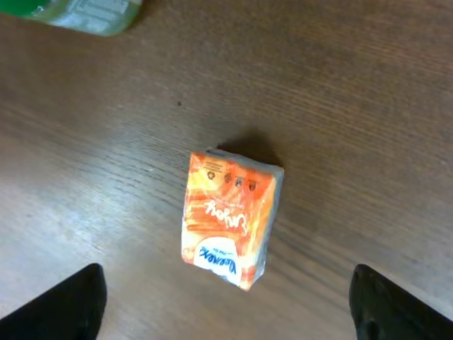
[request] If you removed whichever of the orange packet @ x=233, y=183 or the round green-lidded jar is further left in the image, which would remain?
A: the round green-lidded jar B: the orange packet
[reply] B
[request] If the robot collected items in top-down order as shown in the photo, which of the round green-lidded jar or the orange packet @ x=233, y=183 would be collected earlier?
A: the round green-lidded jar B: the orange packet
[reply] A
[request] If objects in the photo were listed from top to bottom, which of the round green-lidded jar or the orange packet @ x=233, y=183 would come earlier?
A: the round green-lidded jar B: the orange packet
[reply] A
[request] If a robot correctly reported which side of the round green-lidded jar the orange packet @ x=233, y=183 is on, what did it report, right or left?
A: right B: left
[reply] A
